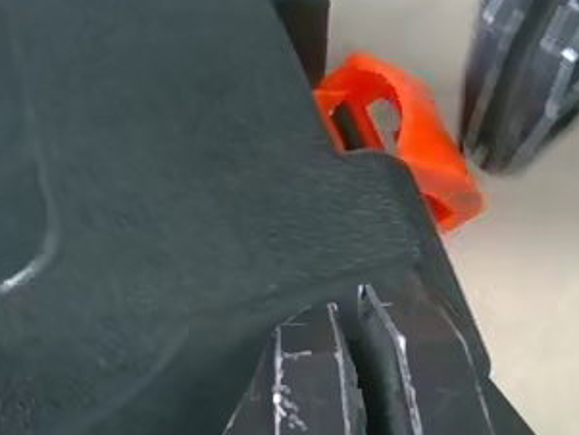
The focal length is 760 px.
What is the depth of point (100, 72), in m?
0.120
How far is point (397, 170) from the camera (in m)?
0.117
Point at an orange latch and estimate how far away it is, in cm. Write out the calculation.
Location: (364, 81)
Endpoints: (330, 74), (484, 199)
Span in pixels = √((484 − 330)² + (199 − 74)²) = 198 px
True span ≈ 3.8 cm
Depth = focal length × true span ÷ span in pixels = 760 × 3.8 ÷ 198 = 14.6 cm
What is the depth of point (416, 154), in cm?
13.4
